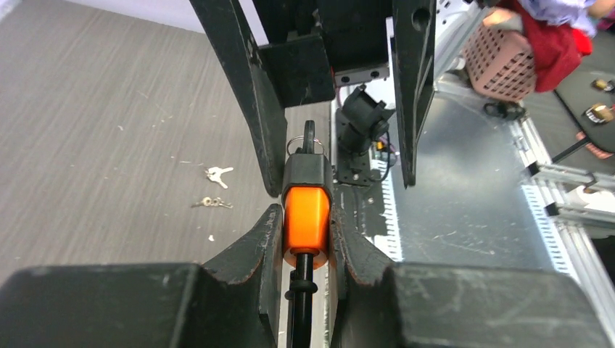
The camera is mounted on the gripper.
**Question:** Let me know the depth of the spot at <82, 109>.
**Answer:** Depth: 0.57 m.

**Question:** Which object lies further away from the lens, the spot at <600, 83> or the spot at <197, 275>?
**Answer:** The spot at <600, 83>, I'd say.

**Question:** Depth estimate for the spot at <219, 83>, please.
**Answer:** I'd estimate 0.69 m.

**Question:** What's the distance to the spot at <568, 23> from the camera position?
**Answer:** The spot at <568, 23> sits about 0.74 m away.

